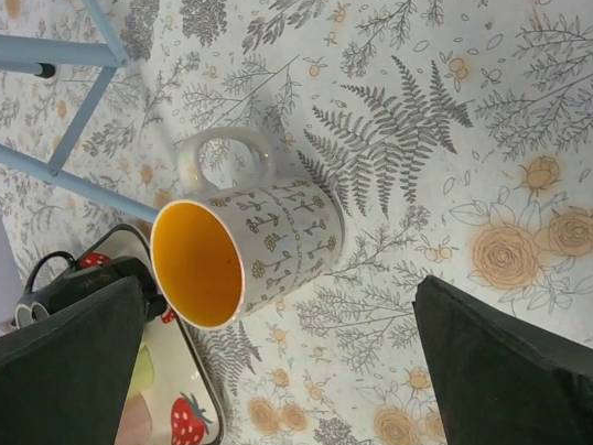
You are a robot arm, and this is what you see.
To set a sponge in the same half of the image as the black handle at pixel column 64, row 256, should the robot put it in the left or right half?
Answer: left
From the camera's view, which side of the mug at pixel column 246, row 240 should I push, left or right, to slide it toward the black handle?
Answer: right
If a function returns true when its first argument is nearer the camera, does `check(the mug, the black handle)` return true?
Answer: yes
Would the camera flash's light be weaker by the time it reached the mug than at the black handle?
Answer: no
